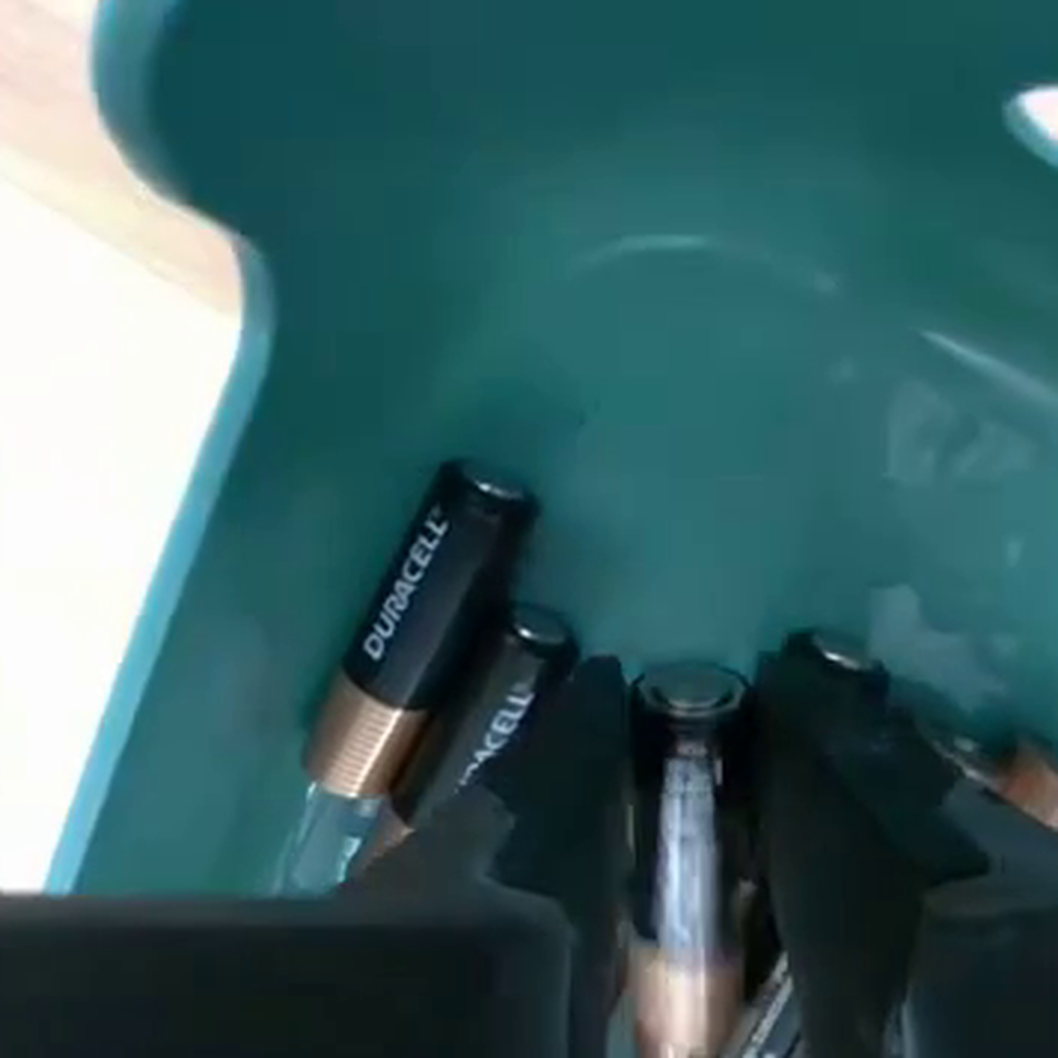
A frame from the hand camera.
The coppery battery at (444, 581) has a width of 1.4cm.
The direct distance between the coppery battery at (444, 581) and the black-and-silver battery at (687, 693) works out to 4.0cm.
From the look of it, the black-and-silver battery at (687, 693) is 9.8cm from the camera.
Judging from the image, the coppery battery at (444, 581) is about 5.0cm long.
